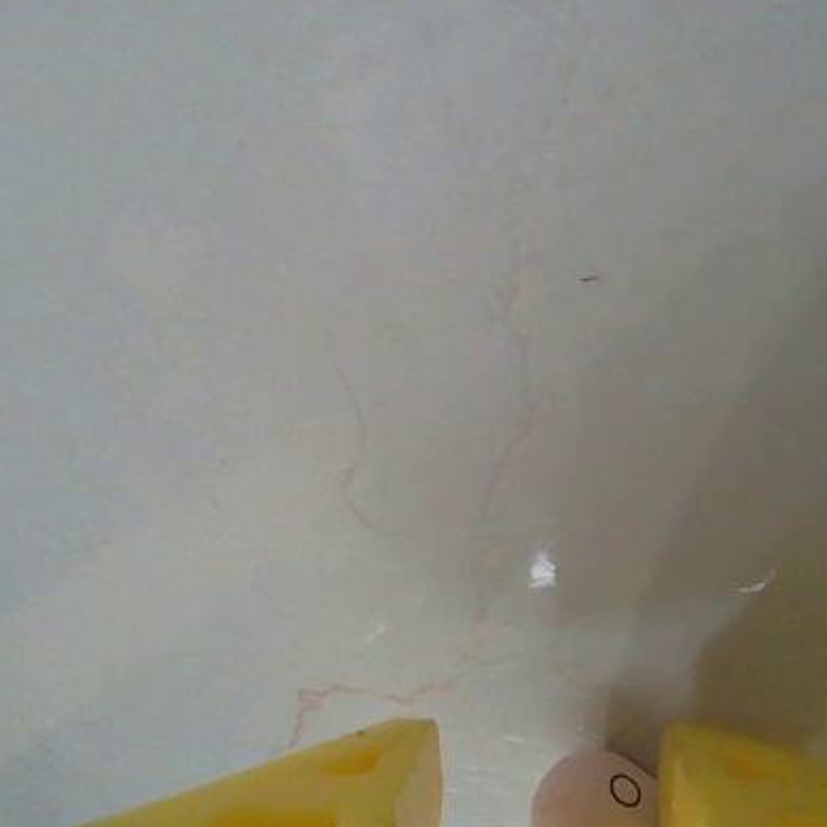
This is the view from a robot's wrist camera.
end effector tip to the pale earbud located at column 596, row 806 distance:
0.8 centimeters
